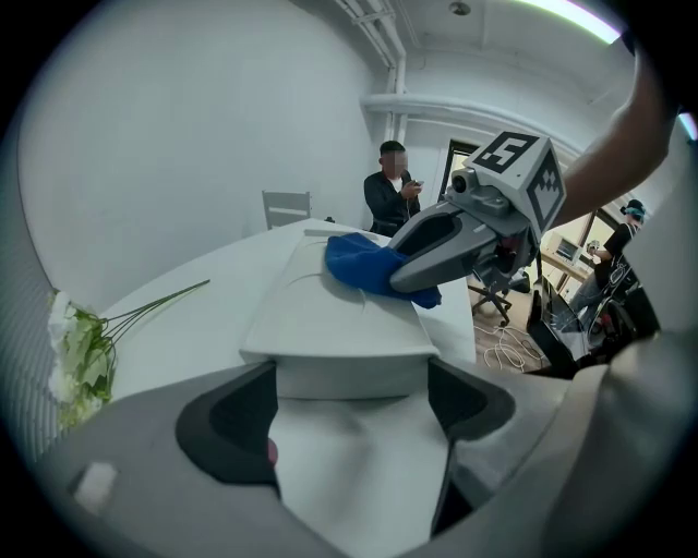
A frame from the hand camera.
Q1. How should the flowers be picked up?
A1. Grip them gently by the stems so the petals aren't crushed.

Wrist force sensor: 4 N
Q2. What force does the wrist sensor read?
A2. The wrist force sensor reads 4 N.

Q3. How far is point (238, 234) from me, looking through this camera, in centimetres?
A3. approximately 104.3 cm

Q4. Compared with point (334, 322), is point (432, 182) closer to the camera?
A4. no

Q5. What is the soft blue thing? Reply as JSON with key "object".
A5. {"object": "cloth"}

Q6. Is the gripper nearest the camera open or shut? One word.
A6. Open

